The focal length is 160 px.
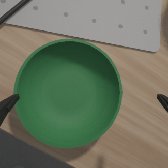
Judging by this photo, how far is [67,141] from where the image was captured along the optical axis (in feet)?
0.554

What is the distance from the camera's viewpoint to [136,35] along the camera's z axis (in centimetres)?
21.0

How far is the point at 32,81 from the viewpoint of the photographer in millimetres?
176

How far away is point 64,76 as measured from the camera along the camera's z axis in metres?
0.190

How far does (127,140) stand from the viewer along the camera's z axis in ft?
0.669

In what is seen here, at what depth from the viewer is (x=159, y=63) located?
0.217 metres

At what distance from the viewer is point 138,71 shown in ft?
0.692

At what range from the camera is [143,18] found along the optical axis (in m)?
0.213
